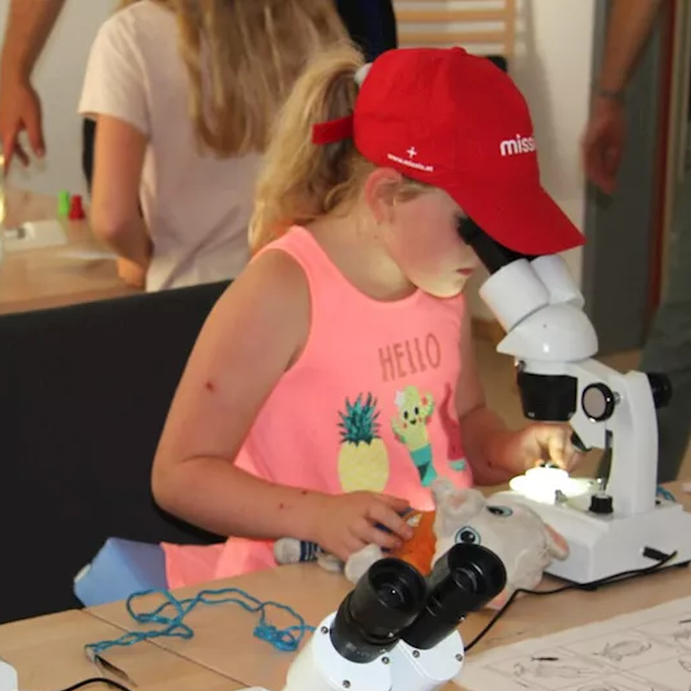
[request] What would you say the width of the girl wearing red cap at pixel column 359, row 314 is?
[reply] Looks like 0.34 m.
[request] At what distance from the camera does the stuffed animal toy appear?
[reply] I'd estimate 2.26 m.
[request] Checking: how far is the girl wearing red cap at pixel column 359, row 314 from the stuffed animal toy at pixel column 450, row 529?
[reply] About 0.40 m, straight-line.
